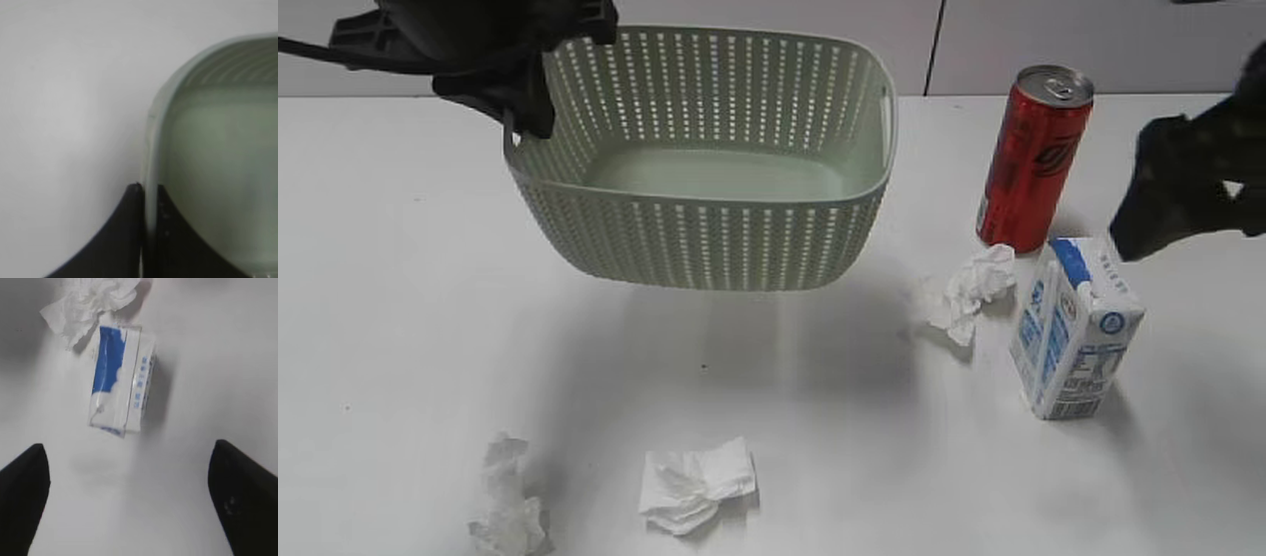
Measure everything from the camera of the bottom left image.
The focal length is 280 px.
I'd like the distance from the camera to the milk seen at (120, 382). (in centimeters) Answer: Roughly 17.6 centimeters
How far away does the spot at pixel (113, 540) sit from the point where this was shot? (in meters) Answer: Roughly 0.295 meters
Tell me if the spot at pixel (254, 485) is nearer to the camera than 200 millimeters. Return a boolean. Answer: True
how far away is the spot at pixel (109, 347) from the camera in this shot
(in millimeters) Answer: Roughly 174 millimeters
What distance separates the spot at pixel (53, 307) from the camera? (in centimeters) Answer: Roughly 25.3 centimeters
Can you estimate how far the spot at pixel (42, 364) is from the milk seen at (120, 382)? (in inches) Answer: Roughly 5.2 inches
